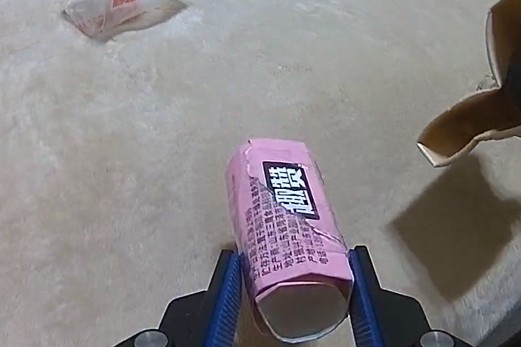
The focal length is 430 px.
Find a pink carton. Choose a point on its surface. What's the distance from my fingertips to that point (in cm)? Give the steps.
Where the fingertips would meet: pixel (297, 270), depth ~ 13.1 cm
Pink carton: pixel (288, 237), depth ~ 11.2 cm
Forward = object depth - fingertip depth = 11.2 - 13.1 = -1.9 cm
Right of the fingertips ~ -0.2 cm
Down from the fingertips ~ -1.4 cm
Distance = sqrt(forward**2 + right**2 + down**2) = sqrt((-1.9)**2 + (-0.2)**2 + (-1.4)**2) = 2.4 cm
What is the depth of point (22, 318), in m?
0.131
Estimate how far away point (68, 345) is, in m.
0.133
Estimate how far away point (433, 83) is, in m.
0.273
